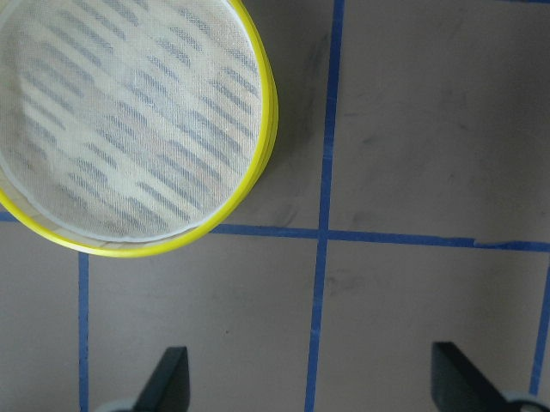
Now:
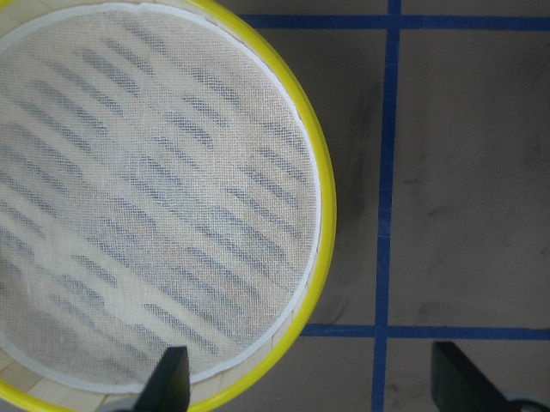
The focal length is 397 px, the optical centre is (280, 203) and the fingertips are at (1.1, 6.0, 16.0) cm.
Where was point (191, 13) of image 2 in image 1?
out of view
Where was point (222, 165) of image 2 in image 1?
[196, 79]
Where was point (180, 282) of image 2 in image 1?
[163, 166]
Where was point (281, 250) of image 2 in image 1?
[238, 144]
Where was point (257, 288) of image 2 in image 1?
[219, 173]
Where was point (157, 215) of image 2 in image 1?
[148, 114]
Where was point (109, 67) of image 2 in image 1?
[116, 2]
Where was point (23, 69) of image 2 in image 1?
[53, 1]
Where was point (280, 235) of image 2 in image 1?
[237, 133]
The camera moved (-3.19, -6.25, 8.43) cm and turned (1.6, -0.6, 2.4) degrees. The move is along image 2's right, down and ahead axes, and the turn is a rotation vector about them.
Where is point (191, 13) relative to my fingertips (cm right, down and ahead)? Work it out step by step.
Match in image 1: out of view, so can't triangulate
Depth ~ 19.5 cm
Right of the camera = (x - centre x) * depth / focal length = (191 - 280) * 19.5 / 397 = -4.4 cm
Down from the camera = (y - centre y) * depth / focal length = (13 - 203) * 19.5 / 397 = -9.3 cm
From the fingertips = (right, down, depth) - fingertips = (-4.4, -9.3, 19.5) - (1.1, 6.0, 16.0) = (-5.5, -15.3, 3.5) cm
Would closing now pinch that exact spot? no
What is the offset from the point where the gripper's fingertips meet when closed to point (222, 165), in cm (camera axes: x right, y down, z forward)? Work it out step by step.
Match in image 1: (196, 79)
Lens distortion: small
Without the rotation = (196, 79) rotated by (-1.6, 0.6, -2.4) degrees = (196, 95)
Disparity in y = 95 - 165 = -70 px
Pixels from centre = 95 - 203 = -108 px
Depth = (focal length * move down - pixels from centre * move ahead) / disparity = (397 * (-6.25) - (-108) * 8.43) / (-70) = (-2481.25 - (-910.44)) / (-70) = -1570.81 / (-70) = 22.4 cm
Right of the camera = (x - centre x) * depth / focal length = (222 - 280) * 22.4 / 397 = -3.3 cm
Down from the camera = (y - centre y) * depth / focal length = (165 - 203) * 22.4 / 397 = -2.1 cm
From the fingertips = (right, down, depth) - fingertips = (-3.3, -2.1, 22.4) - (1.1, 6.0, 16.0) = (-4.4, -8.1, 6.4) cm
Would closing now pinch that exact spot? no
